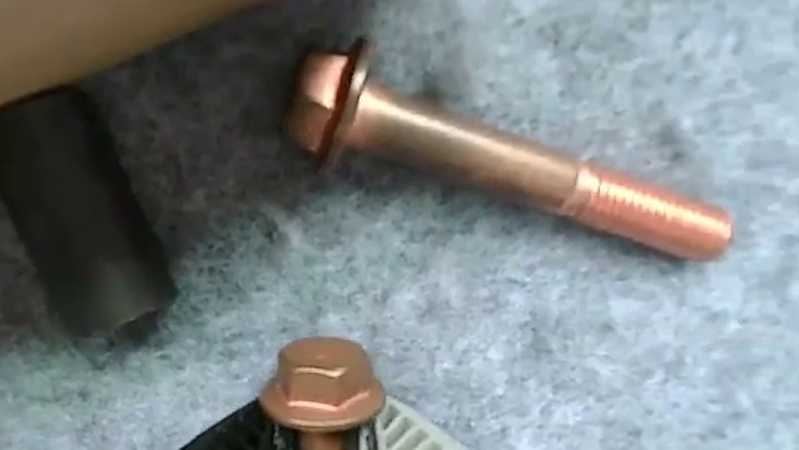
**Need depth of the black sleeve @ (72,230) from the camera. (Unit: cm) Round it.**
9

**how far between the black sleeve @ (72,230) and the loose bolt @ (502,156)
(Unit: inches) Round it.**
2

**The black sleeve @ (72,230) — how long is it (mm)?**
38

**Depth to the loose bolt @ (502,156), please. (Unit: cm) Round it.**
9

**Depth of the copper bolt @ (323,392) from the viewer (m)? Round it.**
0.10

